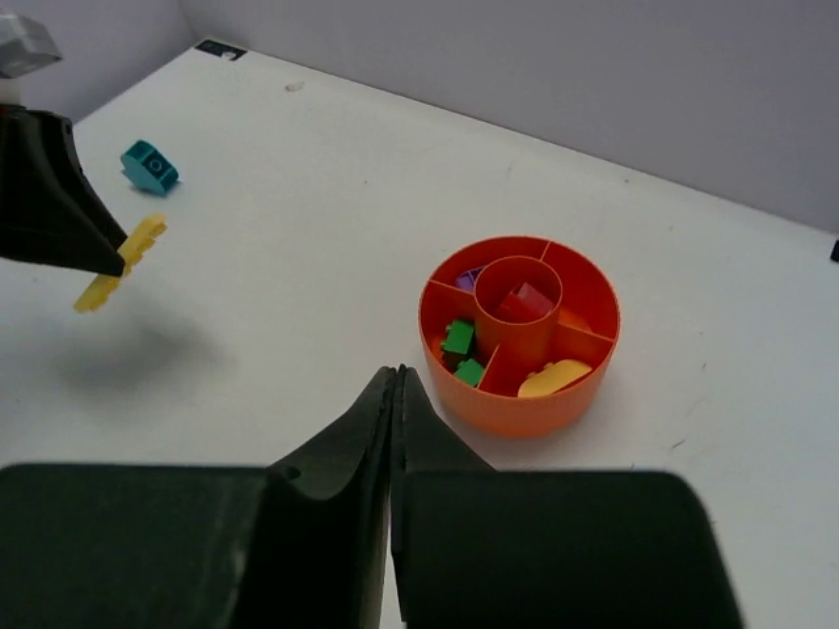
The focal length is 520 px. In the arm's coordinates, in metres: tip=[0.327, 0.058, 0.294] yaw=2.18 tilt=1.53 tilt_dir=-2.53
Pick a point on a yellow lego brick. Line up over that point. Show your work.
Yellow lego brick: pixel (138, 243)
Where the gripper would land: (457, 574)
Error right in the picture ≈ -0.229 m
Error up in the picture ≈ 0.208 m
Picture right, in the arm's axes = (cos(yaw), sin(yaw)) = (cos(2.18), sin(2.18)) = (-0.572, 0.820)
Picture up, in the arm's axes = (-sin(yaw), cos(yaw)) = (-0.820, -0.572)
Move = error right · picture right + error up · picture up = -0.229 · (-0.572, 0.820) + 0.208 · (-0.820, -0.572) = (-0.040, -0.307) m
Target = tip + move = (0.327, 0.058) + (-0.040, -0.307) = (0.287, -0.249) m
Length of the move = √((-0.040)² + (-0.307)²) = 0.310 m
Lined up before the move (within 0.02 m)? 0.310 ≥ 0.02, so no
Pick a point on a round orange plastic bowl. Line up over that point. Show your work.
Round orange plastic bowl: pixel (593, 313)
Where the gripper would land: (457, 574)
Error right in the picture ≈ 0.124 m
Error up in the picture ≈ 0.186 m
Picture right, in the arm's axes = (cos(yaw), sin(yaw)) = (cos(2.18), sin(2.18)) = (-0.572, 0.820)
Picture up, in the arm's axes = (-sin(yaw), cos(yaw)) = (-0.820, -0.572)
Move = error right · picture right + error up · picture up = 0.124 · (-0.572, 0.820) + 0.186 · (-0.820, -0.572) = (-0.223, -0.005) m
Target = tip + move = (0.327, 0.058) + (-0.223, -0.005) = (0.104, 0.053) m
Length of the move = √((-0.223)² + (-0.005)²) = 0.223 m
Lined up before the move (within 0.02 m)? 0.223 ≥ 0.02, so no
